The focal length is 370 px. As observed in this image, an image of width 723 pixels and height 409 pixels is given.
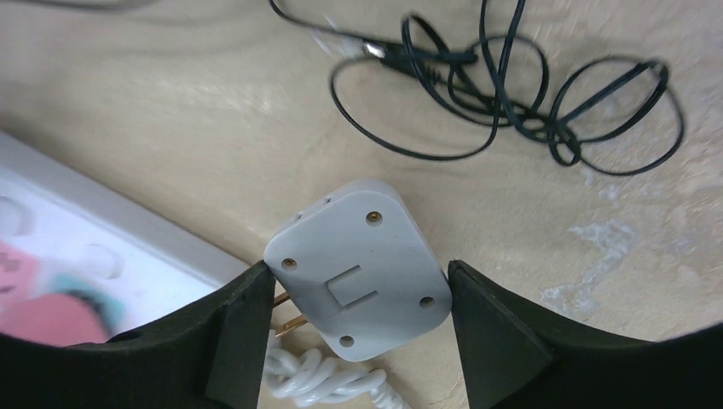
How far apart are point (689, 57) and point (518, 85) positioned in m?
0.073

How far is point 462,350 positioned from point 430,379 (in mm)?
91

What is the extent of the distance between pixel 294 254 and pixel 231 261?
2.59 inches

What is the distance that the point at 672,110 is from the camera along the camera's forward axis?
0.164m

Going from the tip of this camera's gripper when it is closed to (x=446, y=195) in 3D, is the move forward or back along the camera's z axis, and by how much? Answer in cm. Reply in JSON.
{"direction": "forward", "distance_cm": 3.1}

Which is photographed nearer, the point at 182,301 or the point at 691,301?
the point at 182,301

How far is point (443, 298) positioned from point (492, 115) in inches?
3.22

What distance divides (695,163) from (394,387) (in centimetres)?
18.9

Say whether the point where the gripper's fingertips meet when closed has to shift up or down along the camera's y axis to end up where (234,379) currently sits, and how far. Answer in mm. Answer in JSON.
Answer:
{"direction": "down", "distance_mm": 20}

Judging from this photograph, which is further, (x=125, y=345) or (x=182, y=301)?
(x=182, y=301)

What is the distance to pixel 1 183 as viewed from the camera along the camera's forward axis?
0.156 metres

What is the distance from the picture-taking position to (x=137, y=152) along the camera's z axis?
7.10 inches

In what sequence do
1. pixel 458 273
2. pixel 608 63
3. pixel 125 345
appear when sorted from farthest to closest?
pixel 608 63 → pixel 458 273 → pixel 125 345

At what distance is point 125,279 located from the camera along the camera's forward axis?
16.6cm

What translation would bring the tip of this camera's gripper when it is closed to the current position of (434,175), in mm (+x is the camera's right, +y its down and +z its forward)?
(33, -42, 29)

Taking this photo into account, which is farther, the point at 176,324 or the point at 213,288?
the point at 213,288

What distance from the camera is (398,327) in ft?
0.459

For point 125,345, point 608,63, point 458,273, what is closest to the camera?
point 125,345

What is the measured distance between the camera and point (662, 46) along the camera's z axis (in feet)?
0.515

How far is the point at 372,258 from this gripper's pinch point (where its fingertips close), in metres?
0.021

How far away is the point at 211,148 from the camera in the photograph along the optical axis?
178mm

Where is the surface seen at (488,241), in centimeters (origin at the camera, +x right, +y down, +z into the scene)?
(6.0, 1.6, 18.4)

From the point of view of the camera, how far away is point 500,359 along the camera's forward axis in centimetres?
9.5

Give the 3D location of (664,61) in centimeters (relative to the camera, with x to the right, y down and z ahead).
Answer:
(12.8, -6.4, 15.8)

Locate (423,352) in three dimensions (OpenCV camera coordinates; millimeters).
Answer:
(30, 79, 204)

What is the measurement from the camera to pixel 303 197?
0.599 feet

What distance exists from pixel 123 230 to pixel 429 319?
13.7 cm
